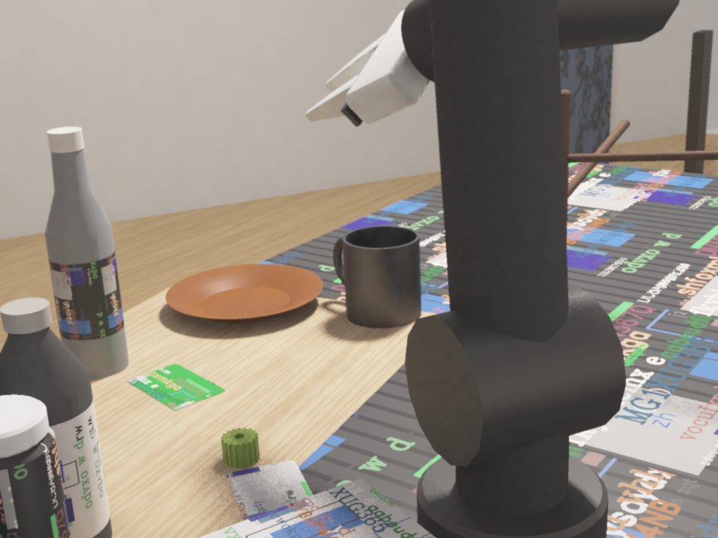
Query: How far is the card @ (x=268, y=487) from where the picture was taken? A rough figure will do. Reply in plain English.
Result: The camera is 75 cm from the card @ (x=268, y=487).
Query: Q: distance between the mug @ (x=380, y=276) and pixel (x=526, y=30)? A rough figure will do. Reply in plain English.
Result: About 48 cm, straight-line.
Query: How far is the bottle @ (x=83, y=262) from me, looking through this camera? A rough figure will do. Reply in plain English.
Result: Close to 91 cm.
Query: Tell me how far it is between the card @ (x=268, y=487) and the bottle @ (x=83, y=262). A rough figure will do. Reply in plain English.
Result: About 29 cm apart.
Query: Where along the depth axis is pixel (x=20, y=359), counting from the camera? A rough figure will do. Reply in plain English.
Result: About 63 cm.
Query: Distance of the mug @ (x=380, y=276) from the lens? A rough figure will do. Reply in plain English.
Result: Its depth is about 102 cm.
